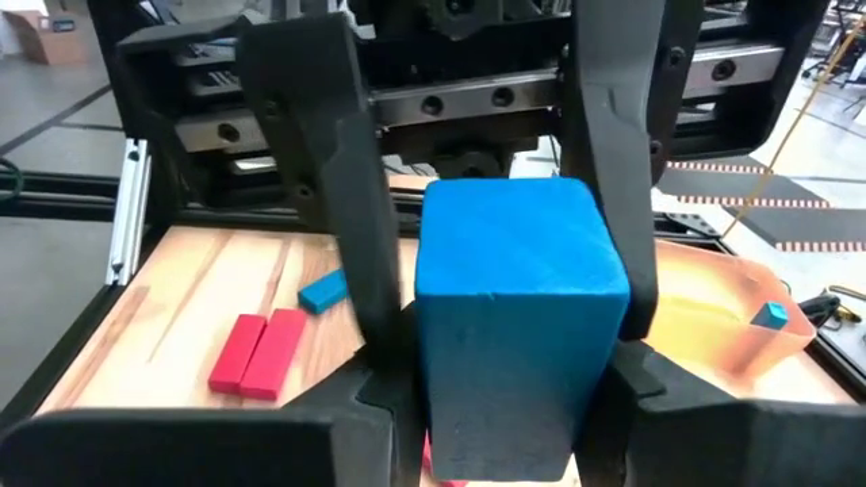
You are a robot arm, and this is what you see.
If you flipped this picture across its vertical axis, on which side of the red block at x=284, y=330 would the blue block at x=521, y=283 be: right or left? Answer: left
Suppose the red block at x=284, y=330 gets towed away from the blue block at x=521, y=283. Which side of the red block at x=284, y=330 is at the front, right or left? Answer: left
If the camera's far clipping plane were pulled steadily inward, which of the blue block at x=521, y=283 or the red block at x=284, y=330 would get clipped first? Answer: the red block
